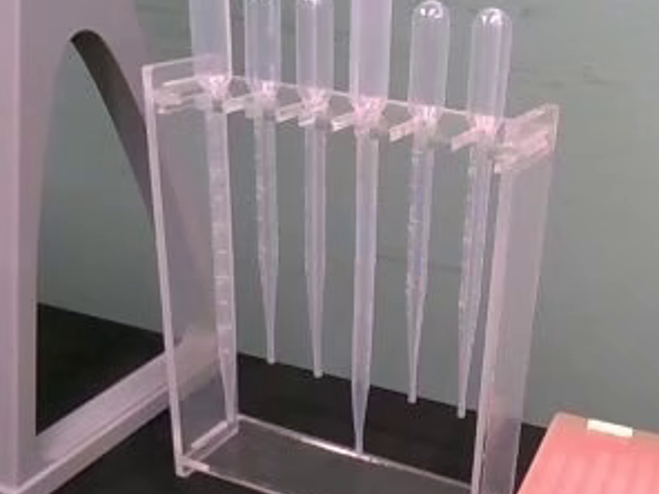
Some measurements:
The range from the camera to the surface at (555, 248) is 74 cm.
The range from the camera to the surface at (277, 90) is 35 cm.
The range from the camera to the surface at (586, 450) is 36 cm.
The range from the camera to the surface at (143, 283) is 97 cm.
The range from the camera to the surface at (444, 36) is 31 cm.
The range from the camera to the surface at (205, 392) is 42 cm.
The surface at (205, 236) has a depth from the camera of 39 cm.
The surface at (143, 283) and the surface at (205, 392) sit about 56 cm from each other.
